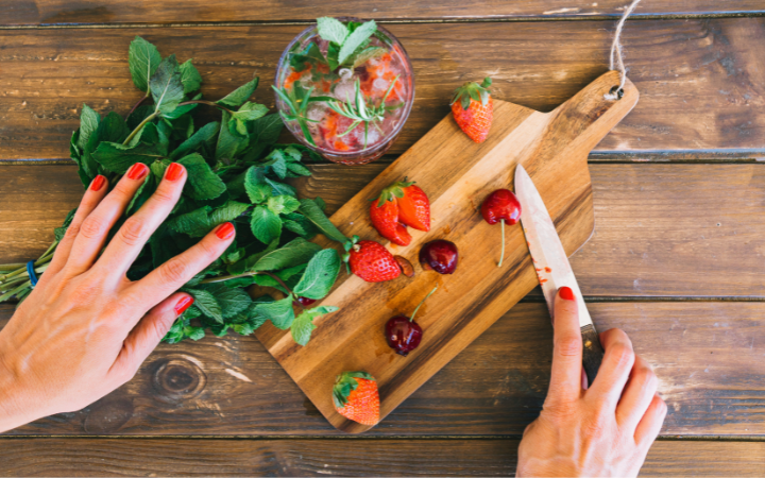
Between the glass of drink located at x=345, y=89 and the spot at x=372, y=285, the more distant from the lens is the spot at x=372, y=285.
The image puts the wooden plank located at x=471, y=237 at a depth of 0.420 metres.
The camera sees the knife located at x=554, y=265 at a depth of 0.418 metres.
In the real scene, the wooden plank located at x=471, y=237 and the strawberry located at x=474, y=109 are separated by 0.101 metres, point to point.
Judging by eye, the green herb sprig located at x=364, y=109 is 0.344 metres from the camera.
